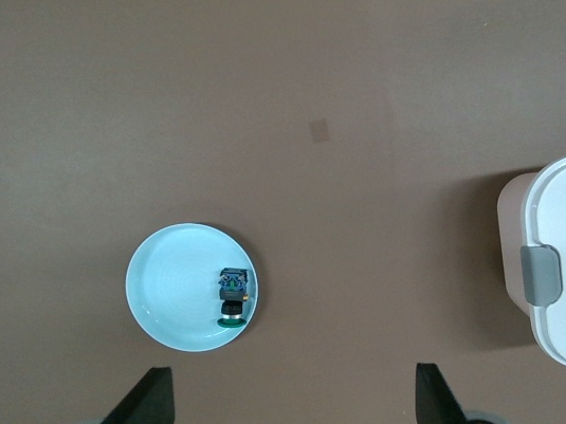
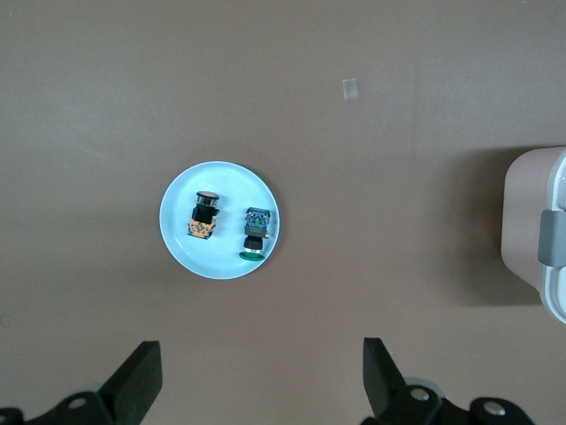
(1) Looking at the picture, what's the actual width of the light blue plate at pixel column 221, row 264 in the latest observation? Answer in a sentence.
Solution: It's about 18.5 centimetres across.
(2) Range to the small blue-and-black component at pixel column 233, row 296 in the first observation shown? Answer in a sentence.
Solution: It's about 55.6 centimetres away.
